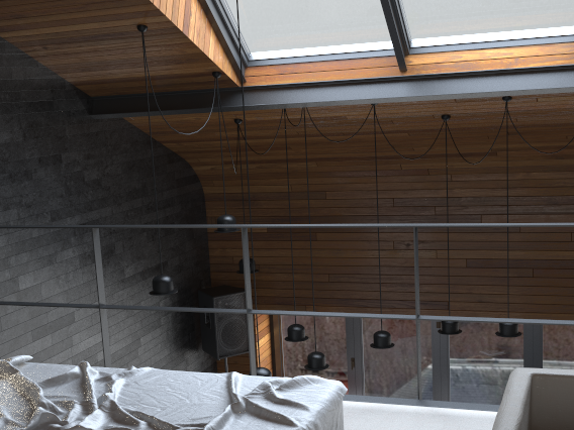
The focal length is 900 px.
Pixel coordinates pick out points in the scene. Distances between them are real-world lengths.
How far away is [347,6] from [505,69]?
4.02ft

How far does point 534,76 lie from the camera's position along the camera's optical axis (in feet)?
21.4

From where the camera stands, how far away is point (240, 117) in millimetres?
7990

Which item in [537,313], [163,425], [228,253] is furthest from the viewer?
[228,253]

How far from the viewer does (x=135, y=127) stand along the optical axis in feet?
27.7

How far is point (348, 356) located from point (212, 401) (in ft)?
24.2

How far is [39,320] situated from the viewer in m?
6.92

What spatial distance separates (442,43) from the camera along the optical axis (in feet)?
22.2

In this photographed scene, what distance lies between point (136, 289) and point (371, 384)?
10.3 feet

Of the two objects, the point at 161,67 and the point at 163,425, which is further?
the point at 161,67

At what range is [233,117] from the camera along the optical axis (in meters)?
8.00

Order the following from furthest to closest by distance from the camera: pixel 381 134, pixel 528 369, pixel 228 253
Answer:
pixel 228 253 > pixel 381 134 > pixel 528 369

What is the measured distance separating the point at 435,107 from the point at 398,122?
0.49 metres

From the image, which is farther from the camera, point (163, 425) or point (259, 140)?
point (259, 140)

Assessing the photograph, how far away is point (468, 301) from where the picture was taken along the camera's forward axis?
9.12 metres

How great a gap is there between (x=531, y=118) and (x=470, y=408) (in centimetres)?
372

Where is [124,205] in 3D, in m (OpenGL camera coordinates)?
(-1.50, 0.09, -8.22)

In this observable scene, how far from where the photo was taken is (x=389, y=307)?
940cm

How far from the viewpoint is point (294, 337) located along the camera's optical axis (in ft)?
25.1

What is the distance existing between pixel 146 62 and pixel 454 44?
2.27 metres

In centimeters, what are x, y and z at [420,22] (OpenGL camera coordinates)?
(97, 140, -668)

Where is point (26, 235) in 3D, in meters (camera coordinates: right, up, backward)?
(-1.99, -0.16, -6.78)

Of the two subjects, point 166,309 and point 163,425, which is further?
point 166,309
